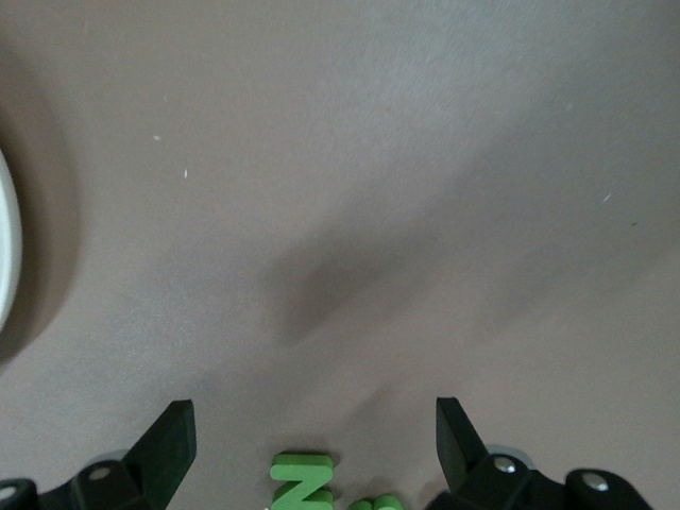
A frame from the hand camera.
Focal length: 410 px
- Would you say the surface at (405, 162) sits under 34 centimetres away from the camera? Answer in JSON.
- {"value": true}
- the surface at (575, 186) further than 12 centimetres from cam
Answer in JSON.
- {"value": true}
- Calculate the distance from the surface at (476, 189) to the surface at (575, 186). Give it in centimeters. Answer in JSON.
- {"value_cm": 4.6}
